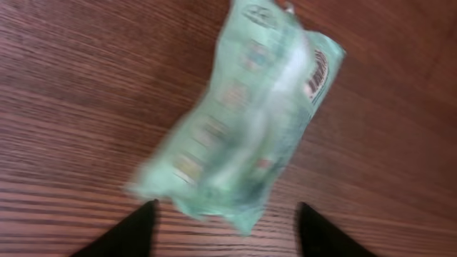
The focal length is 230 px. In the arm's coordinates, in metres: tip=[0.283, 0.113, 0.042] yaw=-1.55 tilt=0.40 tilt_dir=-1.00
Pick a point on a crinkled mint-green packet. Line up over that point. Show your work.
Crinkled mint-green packet: at (211, 170)
Spot straight below the gripper: (206, 180)
Offset right in the image ~ 0.003 m
Offset up in the image ~ 0.005 m
Image right, in the arm's axes = (cos(yaw), sin(yaw)) = (cos(-1.55), sin(-1.55)) = (0.021, -1.000)
Image up, in the arm's axes = (-sin(yaw), cos(yaw)) = (1.000, 0.021)
Move = offset right * image right + offset up * image up = 0.003 * (0.021, -1.000) + 0.005 * (1.000, 0.021) = (0.005, -0.003) m
Target = tip + move = (0.283, 0.113) + (0.005, -0.003) = (0.288, 0.110) m
Length of the move = sqrt(0.005**2 + (-0.003)**2) = 0.006 m
Lined up already (within 0.02 m)? 0.006 < 0.02, so yes
